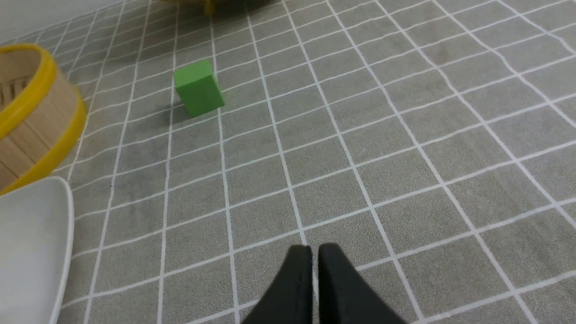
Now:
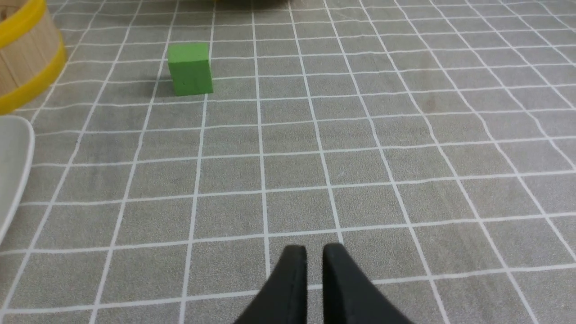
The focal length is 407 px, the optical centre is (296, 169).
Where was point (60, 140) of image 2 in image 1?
[96, 188]
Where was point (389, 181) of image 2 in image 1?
[413, 145]
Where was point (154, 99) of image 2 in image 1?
[172, 126]
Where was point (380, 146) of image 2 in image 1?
[397, 113]
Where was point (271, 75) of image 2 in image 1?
[276, 71]
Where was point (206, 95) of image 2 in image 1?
[219, 109]
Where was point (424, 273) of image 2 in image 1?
[467, 229]
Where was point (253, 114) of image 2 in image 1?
[266, 115]
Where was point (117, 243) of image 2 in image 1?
[165, 270]
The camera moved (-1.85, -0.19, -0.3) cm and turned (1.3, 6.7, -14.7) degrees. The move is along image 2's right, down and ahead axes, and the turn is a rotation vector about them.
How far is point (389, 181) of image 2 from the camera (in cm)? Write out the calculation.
Match in image 1: (413, 145)
Lens distortion: small
Corrected for the turn = (413, 145) rotated by (-1.3, -6.7, 14.7) degrees = (364, 178)
Disparity in x = 364 - 389 = -25 px
Pixels from centre = 364 - 296 = 68 px
Depth = (focal length * move right - pixels from centre * move ahead) / disparity = (407 * (-1.85) - 68 * (-0.3)) / (-25) = (-752.95 - (-20.4)) / (-25) = -732.55 / (-25) = 29.3 cm
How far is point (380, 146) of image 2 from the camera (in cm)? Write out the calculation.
Match in image 1: (397, 113)
Lens distortion: small
Corrected for the turn = (397, 113) rotated by (-1.3, -6.7, 14.7) degrees = (357, 144)
Disparity in x = 357 - 380 = -23 px
Pixels from centre = 357 - 296 = 61 px
Depth = (focal length * move right - pixels from centre * move ahead) / disparity = (407 * (-1.85) - 61 * (-0.3)) / (-23) = (-752.95 - (-18.3)) / (-23) = -734.65 / (-23) = 31.9 cm
